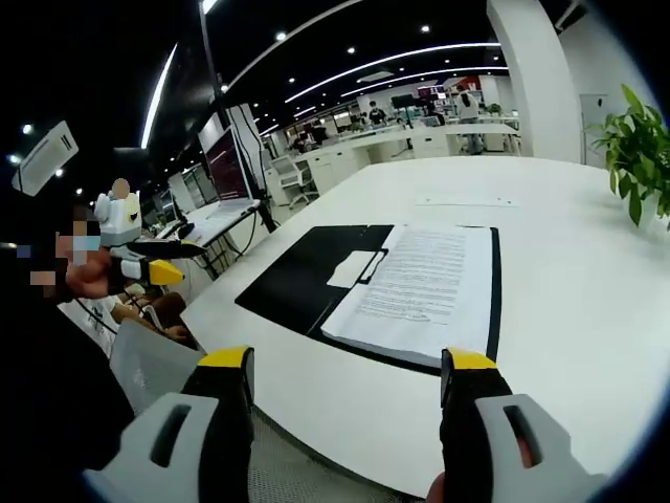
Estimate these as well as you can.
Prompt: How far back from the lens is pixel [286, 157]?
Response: 120.1 in

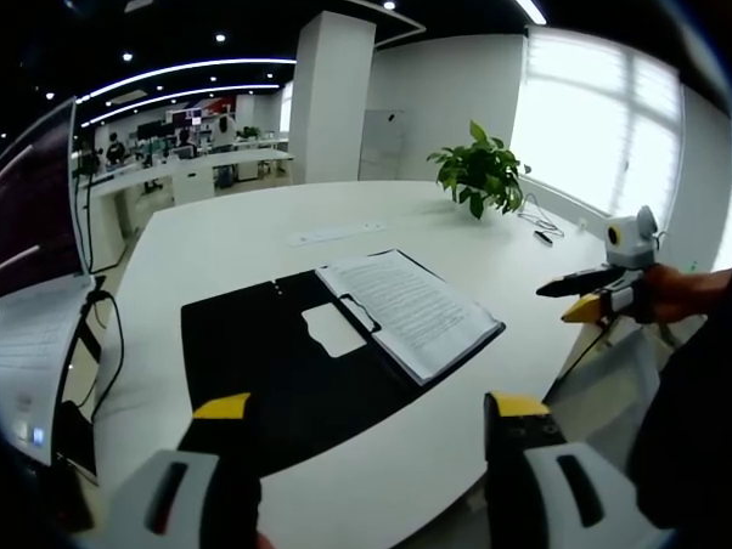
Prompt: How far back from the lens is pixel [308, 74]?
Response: 86.3 in

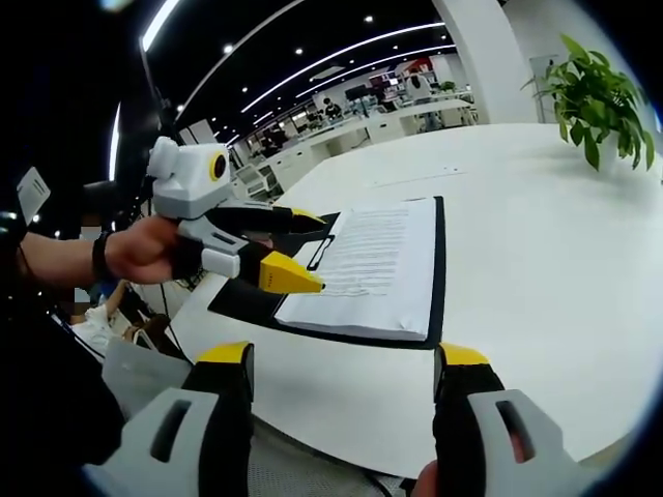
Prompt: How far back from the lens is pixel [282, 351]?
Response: 10.6 in

